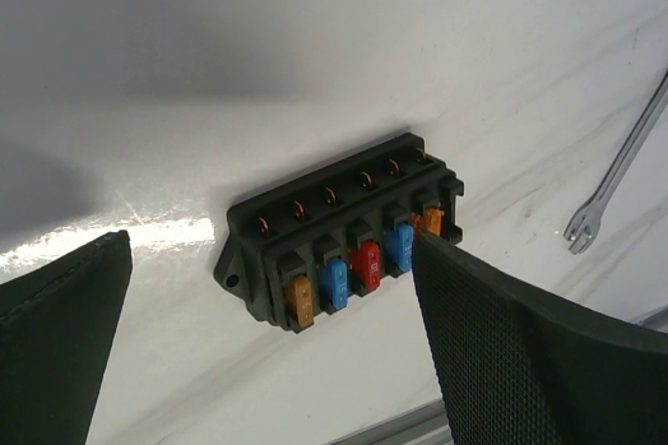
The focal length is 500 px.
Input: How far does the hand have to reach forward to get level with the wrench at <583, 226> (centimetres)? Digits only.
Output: 10.8
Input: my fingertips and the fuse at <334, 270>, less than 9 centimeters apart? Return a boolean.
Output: True
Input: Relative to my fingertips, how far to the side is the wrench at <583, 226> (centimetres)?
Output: 21.9 to the right
